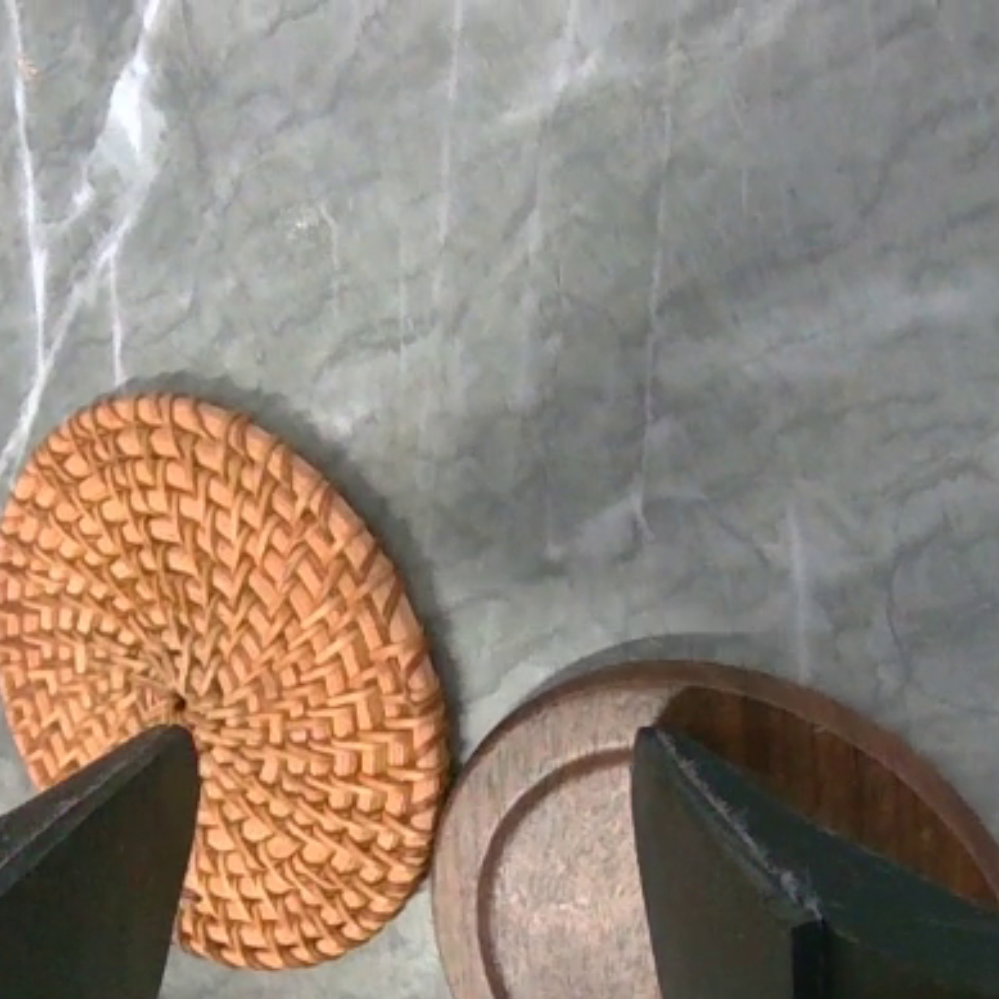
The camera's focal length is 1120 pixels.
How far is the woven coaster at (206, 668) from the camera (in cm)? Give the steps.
Actual size ≈ 10.6 cm
Opposite edges: (28, 462), (416, 890)
Apparent size = sqrt((416 - 28)^2 + (890 - 462)^2) = 578 px
Distance from the camera = focal length * actual size / apparent size = 1120 * 10.6 / 578 = 20.5 cm
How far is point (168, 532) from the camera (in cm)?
19.4
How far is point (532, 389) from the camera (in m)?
0.156
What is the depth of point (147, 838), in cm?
12.7
